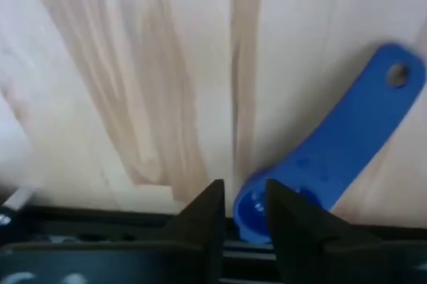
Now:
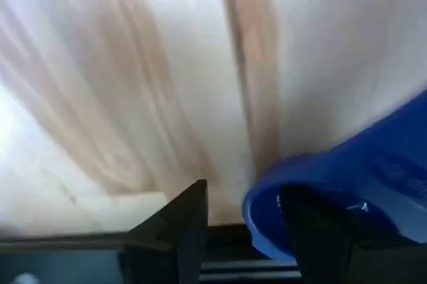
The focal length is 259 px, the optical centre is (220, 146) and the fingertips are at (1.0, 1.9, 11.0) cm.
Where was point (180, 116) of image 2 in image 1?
[194, 139]
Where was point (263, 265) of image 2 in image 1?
[240, 246]
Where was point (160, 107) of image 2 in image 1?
[184, 128]
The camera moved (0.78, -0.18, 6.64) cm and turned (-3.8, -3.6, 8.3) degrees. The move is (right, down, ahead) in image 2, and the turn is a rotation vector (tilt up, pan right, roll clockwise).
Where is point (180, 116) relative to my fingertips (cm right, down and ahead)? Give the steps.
Match in image 1: (194, 139)
Lens distortion: small
Corrected for the turn = (194, 139) rotated by (3.8, 3.6, -8.3) degrees = (208, 125)
Parallax in x = 208 - 180 = 28 px
Pixels from centre = 208 - 220 = -12 px
Depth = (focal length * move right - pixels from centre * move ahead) / parallax = (259 * 0.78 - (-12) * 6.64) / 28 = (202.02 - (-79.68)) / 28 = 281.7 / 28 = 10.1 cm
Right of the camera = (x - centre x) * depth / focal length = (180 - 220) * 10.1 / 259 = -1.6 cm
Down from the camera = (y - centre y) * depth / focal length = (116 - 146) * 10.1 / 259 = -1.2 cm
From the fingertips = (right, down, depth) - fingertips = (-1.6, -1.2, 10.1) - (1.0, 1.9, 11.0) = (-2.6, -3.1, -0.9) cm
Between the fingers? no
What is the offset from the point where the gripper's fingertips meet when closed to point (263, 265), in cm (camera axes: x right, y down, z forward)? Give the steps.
Match in image 1: (240, 246)
Lens distortion: small
Corrected for the turn = (240, 246) rotated by (3.8, 3.6, -8.3) degrees = (269, 223)
Parallax in y = 223 - 265 = -42 px
Pixels from centre = 223 - 146 = 77 px
Depth = (focal length * move down - pixels from centre * move ahead) / parallax = (259 * (-0.18) - 77 * 6.64) / (-42) = (-46.62 - 511.28) / (-42) = -557.9 / (-42) = 13.3 cm
Right of the camera = (x - centre x) * depth / focal length = (263 - 220) * 13.3 / 259 = 2.2 cm
Down from the camera = (y - centre y) * depth / focal length = (265 - 146) * 13.3 / 259 = 6.1 cm
From the fingertips = (right, down, depth) - fingertips = (2.2, 6.1, 13.3) - (1.0, 1.9, 11.0) = (1.2, 4.2, 2.3) cm
Between the fingers? no
